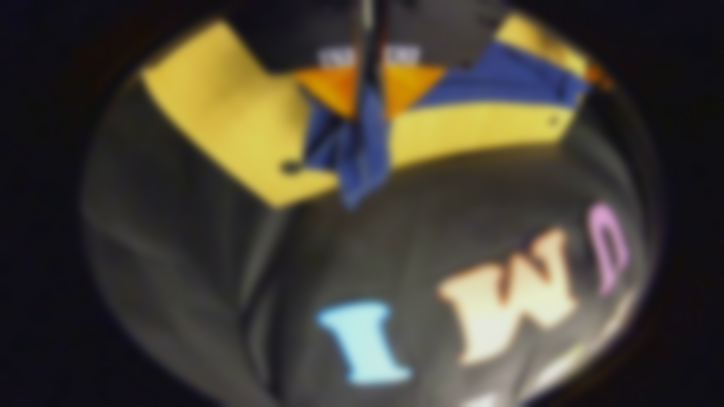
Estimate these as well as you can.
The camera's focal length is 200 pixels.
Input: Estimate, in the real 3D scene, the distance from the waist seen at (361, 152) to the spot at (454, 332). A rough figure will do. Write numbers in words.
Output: four hundred sixty-one millimetres
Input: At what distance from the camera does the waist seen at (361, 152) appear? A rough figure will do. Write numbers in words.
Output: one hundred forty-five millimetres
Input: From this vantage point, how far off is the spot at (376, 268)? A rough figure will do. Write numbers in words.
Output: four hundred thirty millimetres
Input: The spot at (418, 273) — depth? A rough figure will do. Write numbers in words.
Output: four hundred millimetres
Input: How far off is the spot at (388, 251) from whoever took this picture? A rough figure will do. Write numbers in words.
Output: four hundred thirty-five millimetres
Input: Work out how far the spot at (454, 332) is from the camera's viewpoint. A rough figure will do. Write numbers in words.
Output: three hundred twelve millimetres
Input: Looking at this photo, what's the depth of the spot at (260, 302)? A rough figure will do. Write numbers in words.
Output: four hundred sixty-eight millimetres
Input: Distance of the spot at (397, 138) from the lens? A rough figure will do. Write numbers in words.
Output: four hundred twenty-four millimetres
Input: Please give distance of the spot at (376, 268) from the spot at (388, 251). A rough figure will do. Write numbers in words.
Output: fifty-two millimetres
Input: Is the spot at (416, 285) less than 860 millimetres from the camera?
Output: yep
